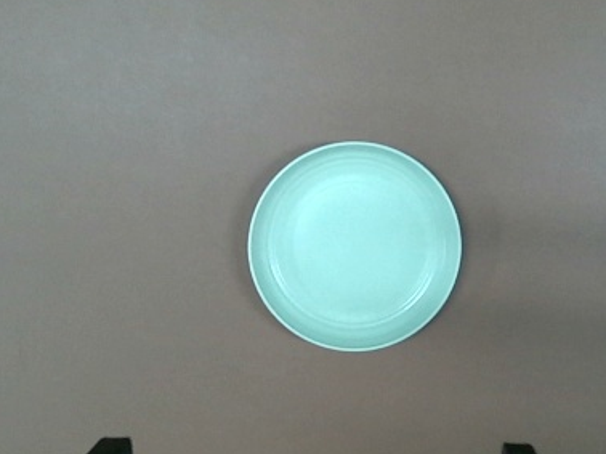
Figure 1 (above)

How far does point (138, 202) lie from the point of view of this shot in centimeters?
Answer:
Point (138, 202) sits about 61.5 cm away.
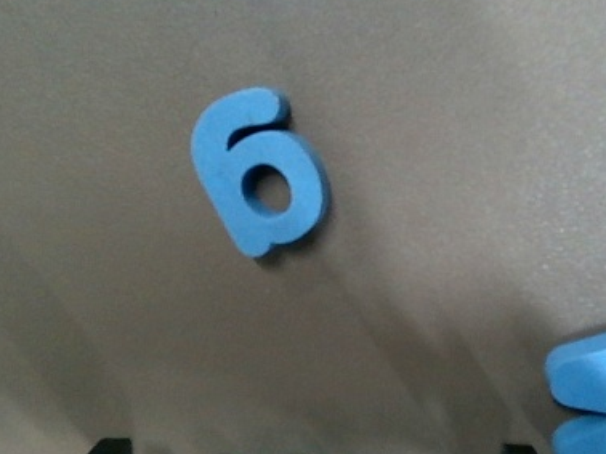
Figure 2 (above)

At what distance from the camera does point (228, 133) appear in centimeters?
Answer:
About 13.0 cm.
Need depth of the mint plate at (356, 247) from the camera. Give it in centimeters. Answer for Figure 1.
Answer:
About 60.3 cm.
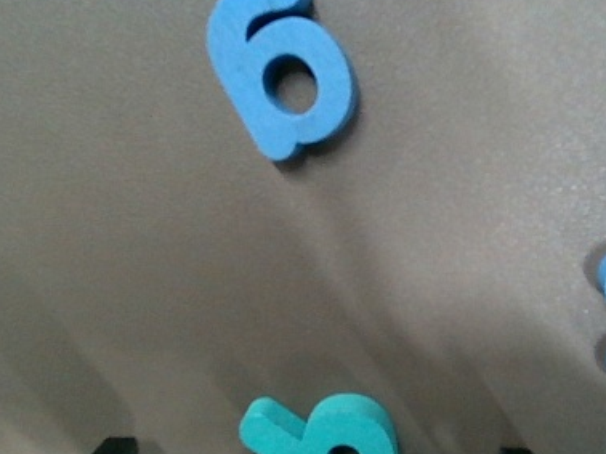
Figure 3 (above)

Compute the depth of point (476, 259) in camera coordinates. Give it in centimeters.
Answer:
Around 12.8 cm.
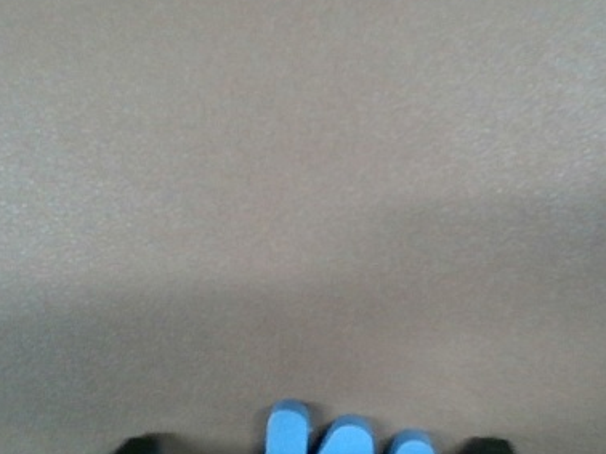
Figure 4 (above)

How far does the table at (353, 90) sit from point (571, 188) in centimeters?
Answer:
Roughly 5.6 cm.
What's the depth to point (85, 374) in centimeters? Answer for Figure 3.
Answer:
15.1 cm.
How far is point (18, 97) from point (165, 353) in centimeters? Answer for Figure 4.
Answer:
Straight line: 6.9 cm.
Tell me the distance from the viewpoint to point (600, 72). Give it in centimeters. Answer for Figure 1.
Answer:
I'd say 57.0 cm.
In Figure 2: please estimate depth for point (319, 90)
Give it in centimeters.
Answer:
About 13.2 cm from the camera.
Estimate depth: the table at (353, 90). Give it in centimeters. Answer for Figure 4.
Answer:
Roughly 14.5 cm from the viewpoint.
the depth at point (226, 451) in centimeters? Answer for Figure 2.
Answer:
Somewhere near 15.5 cm.
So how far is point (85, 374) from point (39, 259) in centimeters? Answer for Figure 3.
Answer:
Close to 2.9 cm.
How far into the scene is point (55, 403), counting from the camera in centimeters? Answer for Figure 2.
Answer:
Estimated at 16.1 cm.
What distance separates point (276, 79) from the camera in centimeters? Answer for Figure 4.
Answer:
I'd estimate 14.6 cm.
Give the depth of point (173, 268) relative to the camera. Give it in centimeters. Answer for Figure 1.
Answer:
Close to 62.1 cm.
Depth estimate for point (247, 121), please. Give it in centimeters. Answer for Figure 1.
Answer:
Estimated at 59.7 cm.
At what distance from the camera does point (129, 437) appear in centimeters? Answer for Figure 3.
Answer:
15.3 cm, roughly.
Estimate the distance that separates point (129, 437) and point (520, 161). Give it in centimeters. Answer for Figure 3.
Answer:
The distance is about 11.1 cm.
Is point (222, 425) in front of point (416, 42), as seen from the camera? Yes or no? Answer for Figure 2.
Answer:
No
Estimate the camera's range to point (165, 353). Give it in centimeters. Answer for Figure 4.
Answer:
That's 14.8 cm.
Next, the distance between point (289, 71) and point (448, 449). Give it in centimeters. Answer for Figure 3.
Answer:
Estimated: 9.1 cm.
